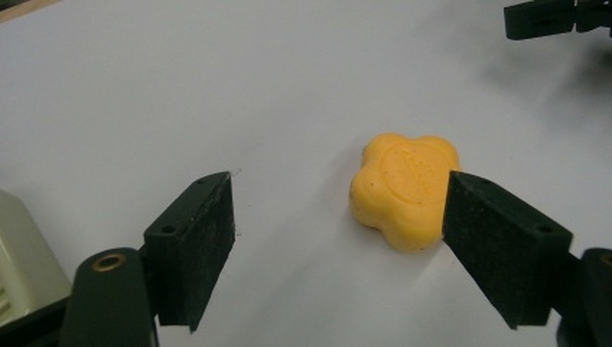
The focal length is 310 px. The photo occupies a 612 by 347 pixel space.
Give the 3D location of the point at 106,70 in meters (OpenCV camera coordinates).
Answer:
(-0.163, -0.084, 0.253)

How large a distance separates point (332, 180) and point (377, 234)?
0.043 metres

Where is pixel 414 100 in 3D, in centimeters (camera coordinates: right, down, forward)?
(8.1, -5.4, 23.2)

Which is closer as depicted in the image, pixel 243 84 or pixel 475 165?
pixel 475 165

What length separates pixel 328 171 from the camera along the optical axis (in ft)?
0.653

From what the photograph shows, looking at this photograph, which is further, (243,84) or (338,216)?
(243,84)

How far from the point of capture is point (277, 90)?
23.8 cm

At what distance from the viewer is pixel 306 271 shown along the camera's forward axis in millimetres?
166

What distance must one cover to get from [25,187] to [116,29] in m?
0.164

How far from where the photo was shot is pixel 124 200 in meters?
0.189

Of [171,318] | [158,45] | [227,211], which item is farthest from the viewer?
[158,45]

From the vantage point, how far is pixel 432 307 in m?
0.156

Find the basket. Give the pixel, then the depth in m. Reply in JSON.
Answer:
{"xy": [22, 253], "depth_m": 0.147}

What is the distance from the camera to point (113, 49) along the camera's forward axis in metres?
0.266

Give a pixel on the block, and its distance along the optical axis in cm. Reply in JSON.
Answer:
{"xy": [406, 190], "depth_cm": 15.2}

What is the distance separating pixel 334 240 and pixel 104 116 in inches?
7.37

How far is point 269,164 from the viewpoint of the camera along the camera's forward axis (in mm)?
202

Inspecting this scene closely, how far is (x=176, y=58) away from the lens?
0.852ft

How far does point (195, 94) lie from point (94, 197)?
99 millimetres
